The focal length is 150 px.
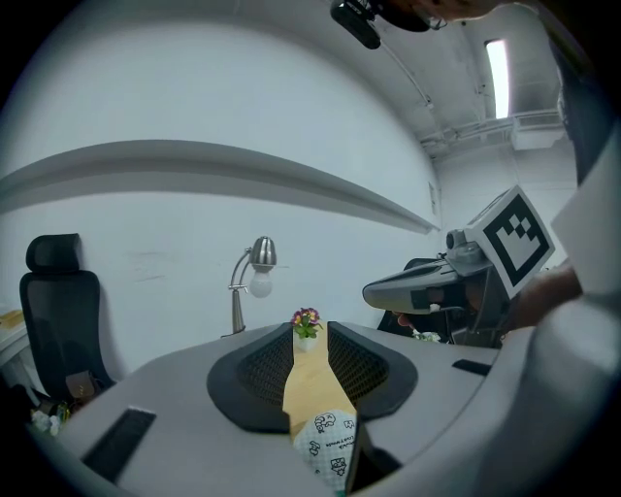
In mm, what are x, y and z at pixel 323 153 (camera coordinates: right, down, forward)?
(76, -530, 730)

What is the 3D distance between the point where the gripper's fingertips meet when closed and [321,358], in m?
0.439

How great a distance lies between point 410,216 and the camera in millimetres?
1625

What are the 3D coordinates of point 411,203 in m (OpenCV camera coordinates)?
(1.159, -0.519, 1.433)

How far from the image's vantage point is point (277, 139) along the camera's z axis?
58.3cm

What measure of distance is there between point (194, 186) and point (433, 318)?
33.02 inches

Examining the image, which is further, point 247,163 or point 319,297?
point 319,297

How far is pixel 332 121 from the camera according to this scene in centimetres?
78.3

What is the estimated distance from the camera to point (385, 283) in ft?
0.467

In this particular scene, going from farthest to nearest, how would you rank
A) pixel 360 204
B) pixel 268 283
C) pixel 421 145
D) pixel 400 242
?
pixel 421 145
pixel 400 242
pixel 360 204
pixel 268 283

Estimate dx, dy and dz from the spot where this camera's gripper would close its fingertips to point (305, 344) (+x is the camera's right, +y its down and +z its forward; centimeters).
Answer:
(-2.4, 27.0, 33.5)

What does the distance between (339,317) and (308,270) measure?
18.34 inches

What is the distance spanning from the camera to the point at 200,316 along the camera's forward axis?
0.543 m

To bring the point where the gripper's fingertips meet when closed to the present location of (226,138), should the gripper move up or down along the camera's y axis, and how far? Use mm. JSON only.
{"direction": "up", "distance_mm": 499}

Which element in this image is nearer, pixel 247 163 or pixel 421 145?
pixel 247 163

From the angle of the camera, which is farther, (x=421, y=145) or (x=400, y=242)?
(x=421, y=145)

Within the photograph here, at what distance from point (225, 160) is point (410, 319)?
0.818 meters

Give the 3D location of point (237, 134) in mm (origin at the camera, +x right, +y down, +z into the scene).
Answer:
(-303, -478, 482)

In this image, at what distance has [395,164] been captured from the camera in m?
1.257

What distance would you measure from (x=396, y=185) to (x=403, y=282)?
1.459 metres

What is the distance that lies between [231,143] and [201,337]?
869 millimetres

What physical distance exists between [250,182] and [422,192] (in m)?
2.260

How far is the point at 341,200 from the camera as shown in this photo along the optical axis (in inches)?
39.74

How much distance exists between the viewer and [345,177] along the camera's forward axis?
2.693 ft

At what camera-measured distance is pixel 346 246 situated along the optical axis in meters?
1.039

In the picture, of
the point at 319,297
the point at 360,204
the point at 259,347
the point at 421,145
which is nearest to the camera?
the point at 259,347

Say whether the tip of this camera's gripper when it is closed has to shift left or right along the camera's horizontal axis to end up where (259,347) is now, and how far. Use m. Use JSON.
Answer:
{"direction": "left", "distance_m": 0.036}
